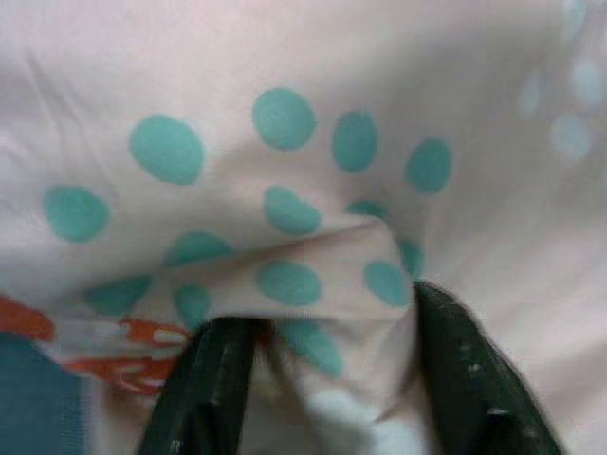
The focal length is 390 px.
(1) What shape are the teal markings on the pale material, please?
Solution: Round or oval dots
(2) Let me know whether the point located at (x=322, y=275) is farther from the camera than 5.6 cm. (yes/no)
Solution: Yes
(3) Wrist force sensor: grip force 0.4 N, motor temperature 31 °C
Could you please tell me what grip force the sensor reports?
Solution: The sensor reports a grip force of 0.4 N.
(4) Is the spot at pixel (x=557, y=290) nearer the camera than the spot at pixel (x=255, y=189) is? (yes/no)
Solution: No
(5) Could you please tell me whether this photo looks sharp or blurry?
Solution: Rather blurry
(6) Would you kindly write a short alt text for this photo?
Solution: A close-up of pale, dotted material bunched up between two dark gripper fingers.
